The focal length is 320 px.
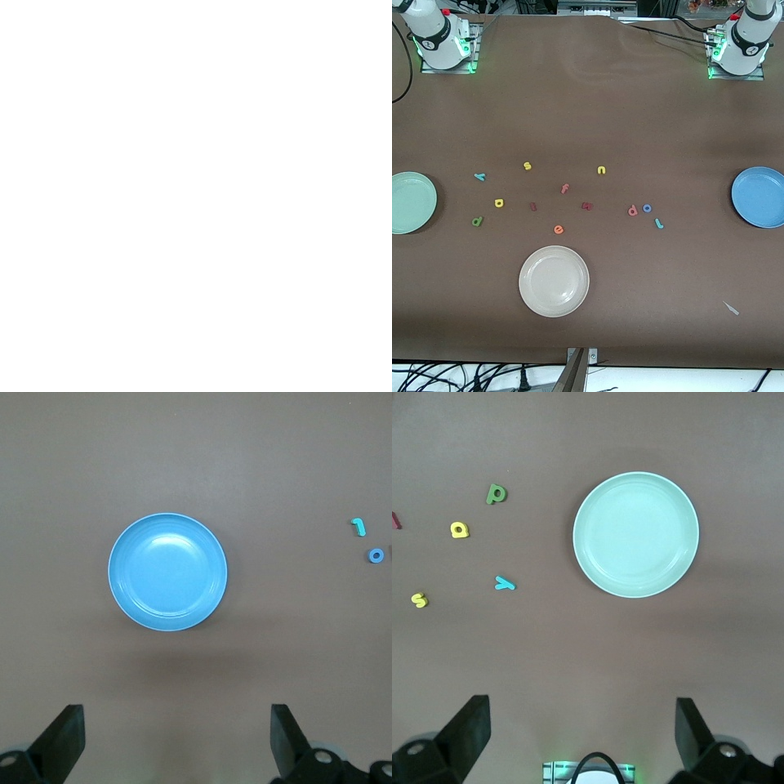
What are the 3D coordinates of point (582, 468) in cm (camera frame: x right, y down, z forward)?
(-0.8, -18.5, 48.9)

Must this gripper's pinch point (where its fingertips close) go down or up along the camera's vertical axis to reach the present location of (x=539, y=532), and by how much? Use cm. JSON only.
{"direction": "up", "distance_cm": 15.2}

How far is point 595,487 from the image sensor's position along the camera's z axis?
1.546 ft

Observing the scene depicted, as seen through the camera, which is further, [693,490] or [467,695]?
[467,695]

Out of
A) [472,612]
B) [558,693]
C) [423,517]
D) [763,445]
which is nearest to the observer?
[763,445]

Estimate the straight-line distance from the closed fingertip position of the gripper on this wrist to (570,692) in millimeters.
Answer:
475

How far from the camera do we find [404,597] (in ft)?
1.85

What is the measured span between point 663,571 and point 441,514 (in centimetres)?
37.2

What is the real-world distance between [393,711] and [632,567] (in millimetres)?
547

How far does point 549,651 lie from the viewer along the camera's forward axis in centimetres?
58.9

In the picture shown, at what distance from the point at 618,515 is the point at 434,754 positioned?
442 mm

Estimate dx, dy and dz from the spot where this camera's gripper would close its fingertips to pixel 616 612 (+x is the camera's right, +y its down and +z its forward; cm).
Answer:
(5.2, -1.6, 39.7)

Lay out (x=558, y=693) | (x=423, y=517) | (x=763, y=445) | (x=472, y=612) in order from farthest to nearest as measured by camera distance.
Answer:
1. (x=558, y=693)
2. (x=472, y=612)
3. (x=423, y=517)
4. (x=763, y=445)

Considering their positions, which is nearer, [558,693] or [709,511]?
[709,511]

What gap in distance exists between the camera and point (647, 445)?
0.47 metres

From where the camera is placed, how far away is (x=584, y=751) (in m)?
0.66

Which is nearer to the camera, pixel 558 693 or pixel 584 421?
pixel 584 421

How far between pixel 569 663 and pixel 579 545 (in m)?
0.23

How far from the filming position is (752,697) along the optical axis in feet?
1.99

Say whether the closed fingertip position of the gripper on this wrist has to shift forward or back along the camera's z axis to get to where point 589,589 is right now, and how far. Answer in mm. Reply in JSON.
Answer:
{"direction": "forward", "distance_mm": 385}

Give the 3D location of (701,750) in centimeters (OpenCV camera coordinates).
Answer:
(4.1, 5.9, 11.1)

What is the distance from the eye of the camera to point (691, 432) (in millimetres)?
467

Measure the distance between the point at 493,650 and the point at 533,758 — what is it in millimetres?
263

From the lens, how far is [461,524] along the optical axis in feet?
1.70

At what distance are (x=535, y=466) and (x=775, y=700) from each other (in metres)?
0.63

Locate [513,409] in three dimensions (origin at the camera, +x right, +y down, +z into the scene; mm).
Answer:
(-108, -261, 467)

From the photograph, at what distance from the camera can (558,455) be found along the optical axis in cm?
48.5
